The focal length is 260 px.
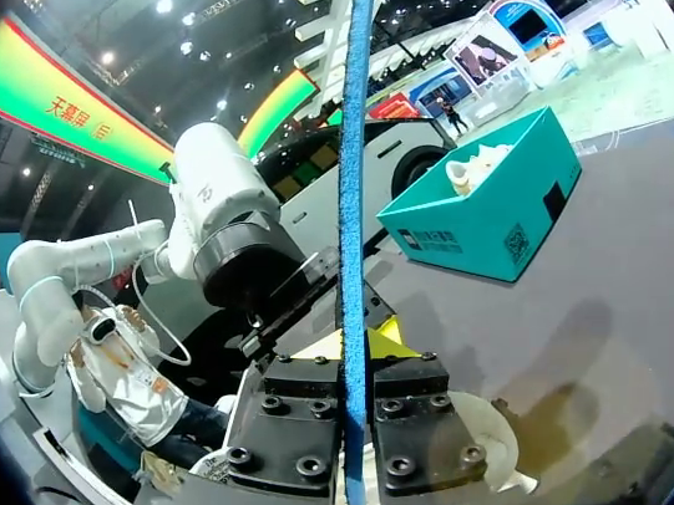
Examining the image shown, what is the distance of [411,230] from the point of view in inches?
19.33

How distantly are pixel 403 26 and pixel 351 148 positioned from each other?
9.240m

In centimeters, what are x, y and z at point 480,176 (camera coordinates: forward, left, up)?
(45.8, -28.7, 15.2)

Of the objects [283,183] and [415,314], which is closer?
[415,314]

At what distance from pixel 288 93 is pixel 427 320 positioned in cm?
722.4

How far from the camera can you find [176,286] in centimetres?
233.8

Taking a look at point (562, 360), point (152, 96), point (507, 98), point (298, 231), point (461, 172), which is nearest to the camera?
point (562, 360)

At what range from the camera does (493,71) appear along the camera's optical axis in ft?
14.561

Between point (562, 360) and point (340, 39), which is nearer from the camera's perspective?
point (562, 360)

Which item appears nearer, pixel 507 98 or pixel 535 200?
pixel 535 200

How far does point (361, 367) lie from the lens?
8.0 centimetres

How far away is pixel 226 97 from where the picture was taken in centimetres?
560.6

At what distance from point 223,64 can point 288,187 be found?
4886mm

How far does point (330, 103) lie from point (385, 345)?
25.139 feet

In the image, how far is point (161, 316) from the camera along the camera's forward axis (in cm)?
230.4

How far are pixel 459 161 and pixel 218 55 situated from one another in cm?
652.5

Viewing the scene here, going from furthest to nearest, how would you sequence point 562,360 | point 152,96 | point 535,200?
point 152,96 → point 535,200 → point 562,360

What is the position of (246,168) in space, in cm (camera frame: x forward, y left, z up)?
(26.7, 10.1, 9.0)

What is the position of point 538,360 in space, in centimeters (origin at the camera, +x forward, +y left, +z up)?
(18.1, -18.8, -10.8)

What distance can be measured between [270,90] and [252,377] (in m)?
7.280

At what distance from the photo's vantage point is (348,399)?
79 millimetres

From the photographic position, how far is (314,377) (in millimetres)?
77

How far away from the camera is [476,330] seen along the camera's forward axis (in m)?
0.289
